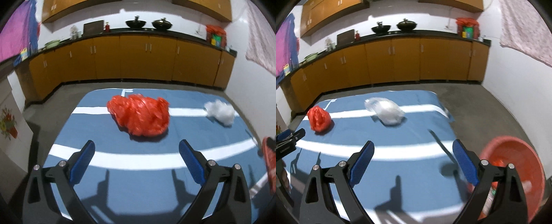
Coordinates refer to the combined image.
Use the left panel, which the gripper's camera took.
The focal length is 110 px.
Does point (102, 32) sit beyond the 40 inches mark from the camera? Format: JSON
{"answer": true}
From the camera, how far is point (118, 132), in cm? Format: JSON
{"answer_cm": 21.6}
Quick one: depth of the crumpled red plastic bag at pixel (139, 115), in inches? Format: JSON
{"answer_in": 6.9}
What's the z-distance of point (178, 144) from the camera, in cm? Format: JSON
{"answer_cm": 19.3}
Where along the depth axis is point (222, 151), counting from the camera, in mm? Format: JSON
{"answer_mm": 167}
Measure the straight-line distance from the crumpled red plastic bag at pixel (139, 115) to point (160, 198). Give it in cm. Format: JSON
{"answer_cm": 13.9}
